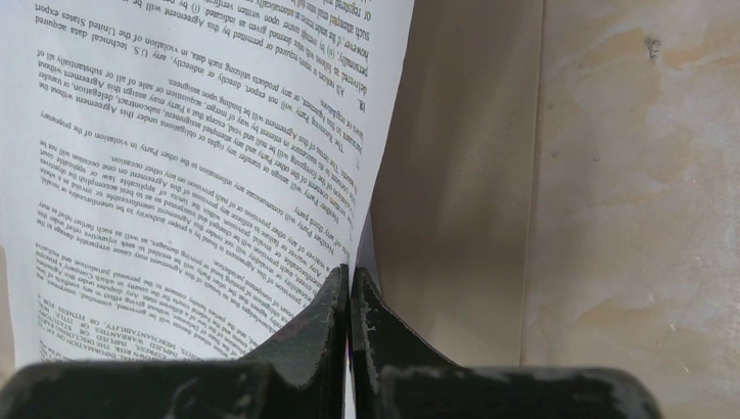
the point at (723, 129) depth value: 0.103 meters
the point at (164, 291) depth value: 0.205 meters
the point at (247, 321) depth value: 0.190 meters
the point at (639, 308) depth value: 0.119 meters
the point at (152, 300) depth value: 0.208 meters
